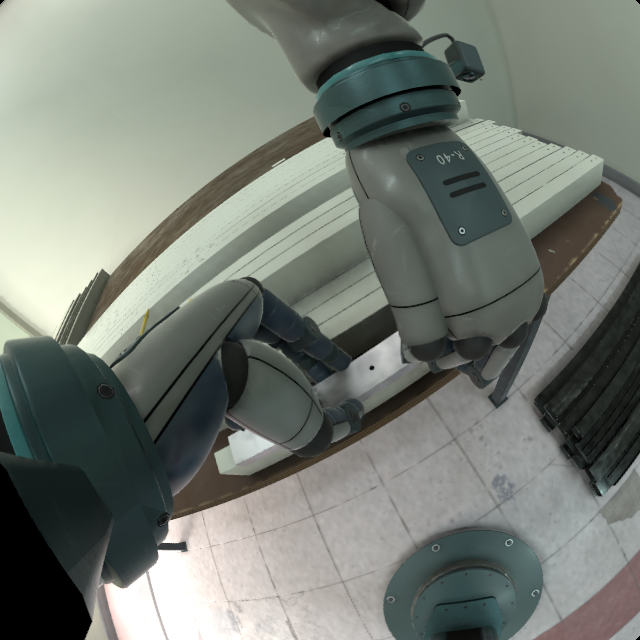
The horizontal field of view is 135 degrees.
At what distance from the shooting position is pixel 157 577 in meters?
0.855

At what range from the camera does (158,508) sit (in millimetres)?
39

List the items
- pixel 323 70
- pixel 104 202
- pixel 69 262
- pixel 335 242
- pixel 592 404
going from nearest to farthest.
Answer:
1. pixel 323 70
2. pixel 335 242
3. pixel 592 404
4. pixel 104 202
5. pixel 69 262

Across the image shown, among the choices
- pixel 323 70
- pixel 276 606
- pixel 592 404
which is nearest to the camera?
pixel 323 70

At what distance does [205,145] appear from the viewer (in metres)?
1.071

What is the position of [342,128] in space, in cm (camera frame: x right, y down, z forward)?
(0.9, -7.3, 8.5)

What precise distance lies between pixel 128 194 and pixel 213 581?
1.976 meters

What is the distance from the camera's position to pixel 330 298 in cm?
23.6

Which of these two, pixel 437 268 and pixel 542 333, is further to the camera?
pixel 542 333

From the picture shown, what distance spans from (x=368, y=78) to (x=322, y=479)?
1.132 meters

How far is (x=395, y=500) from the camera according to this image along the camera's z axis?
0.787 m

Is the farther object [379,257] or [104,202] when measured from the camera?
[104,202]

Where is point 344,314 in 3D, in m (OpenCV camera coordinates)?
(0.020, -0.004, 0.218)

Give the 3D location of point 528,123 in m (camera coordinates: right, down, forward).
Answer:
(1.746, -1.646, 1.354)

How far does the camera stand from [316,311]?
23.3 centimetres

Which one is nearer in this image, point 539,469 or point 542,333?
point 539,469

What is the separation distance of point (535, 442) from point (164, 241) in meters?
1.467

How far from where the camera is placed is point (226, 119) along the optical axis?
1022 mm

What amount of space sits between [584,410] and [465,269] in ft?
3.279

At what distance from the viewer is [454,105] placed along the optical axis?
70 mm

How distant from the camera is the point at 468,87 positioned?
120.1 cm

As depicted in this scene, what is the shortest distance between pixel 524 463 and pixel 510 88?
8.542ft

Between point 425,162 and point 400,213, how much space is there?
0.072 ft
